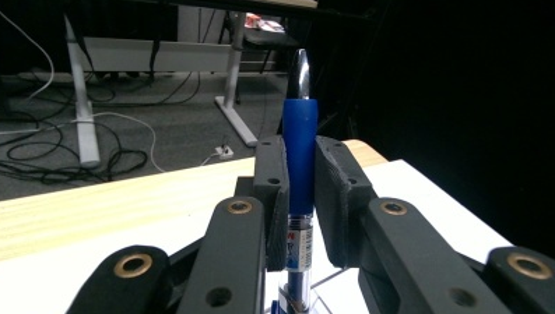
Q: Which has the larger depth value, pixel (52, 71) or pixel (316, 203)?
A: pixel (52, 71)
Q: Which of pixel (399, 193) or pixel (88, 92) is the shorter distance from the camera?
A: pixel (399, 193)
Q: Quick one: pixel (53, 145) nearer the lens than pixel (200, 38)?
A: yes
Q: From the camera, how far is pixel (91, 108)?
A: 1.54 m
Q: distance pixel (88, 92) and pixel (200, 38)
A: 0.69 m
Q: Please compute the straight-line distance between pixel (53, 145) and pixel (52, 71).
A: 0.58 m
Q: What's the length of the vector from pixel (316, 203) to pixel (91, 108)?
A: 1.74 m
